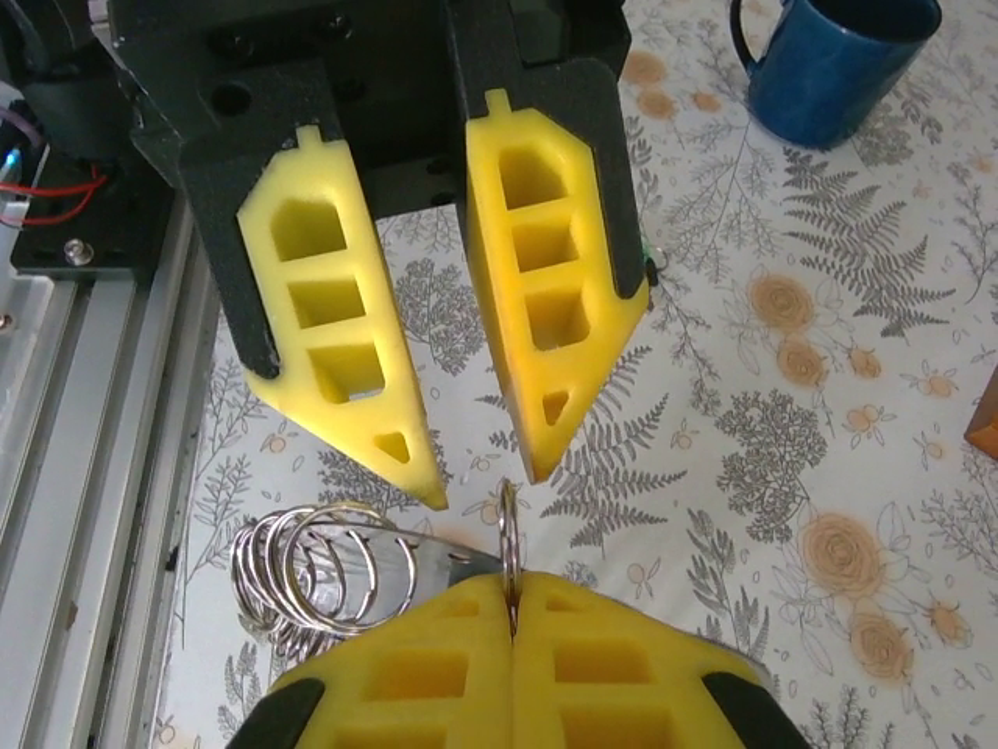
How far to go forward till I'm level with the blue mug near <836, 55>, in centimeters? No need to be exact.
34 cm
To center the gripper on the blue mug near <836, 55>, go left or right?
right
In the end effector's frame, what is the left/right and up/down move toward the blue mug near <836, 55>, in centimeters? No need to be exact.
20 cm right, then 9 cm up
